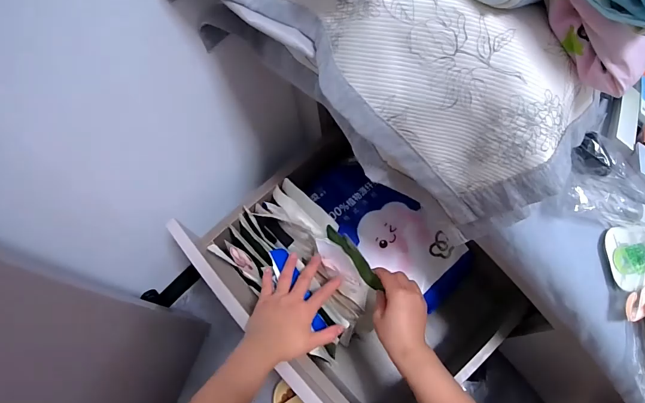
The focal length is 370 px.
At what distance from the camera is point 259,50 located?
43.8 centimetres

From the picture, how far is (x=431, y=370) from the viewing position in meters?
0.381

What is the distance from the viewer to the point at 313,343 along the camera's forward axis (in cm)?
43.0

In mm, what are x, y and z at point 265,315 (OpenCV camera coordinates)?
(-70, 137, 429)

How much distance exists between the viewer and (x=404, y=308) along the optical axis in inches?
17.04

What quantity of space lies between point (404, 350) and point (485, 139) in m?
0.260

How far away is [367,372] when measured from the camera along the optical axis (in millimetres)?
609

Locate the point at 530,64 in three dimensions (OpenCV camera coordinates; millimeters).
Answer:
(155, -111, 234)

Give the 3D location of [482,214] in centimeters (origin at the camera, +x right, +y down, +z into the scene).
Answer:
(15.0, 0.9, 32.5)

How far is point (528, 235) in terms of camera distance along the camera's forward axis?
32.8cm

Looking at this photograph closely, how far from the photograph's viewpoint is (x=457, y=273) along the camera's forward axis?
60.7 centimetres

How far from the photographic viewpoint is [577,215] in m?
0.326

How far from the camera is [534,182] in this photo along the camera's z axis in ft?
0.856
